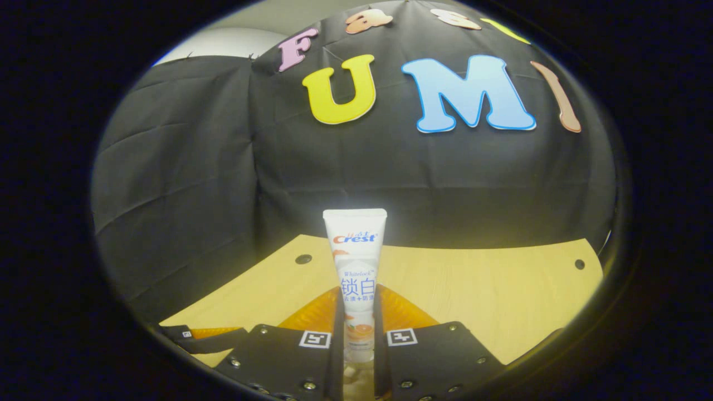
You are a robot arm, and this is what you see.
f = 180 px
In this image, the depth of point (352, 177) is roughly 61 centimetres.
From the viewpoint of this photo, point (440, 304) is 26 centimetres away.
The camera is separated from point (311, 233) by 76 centimetres.
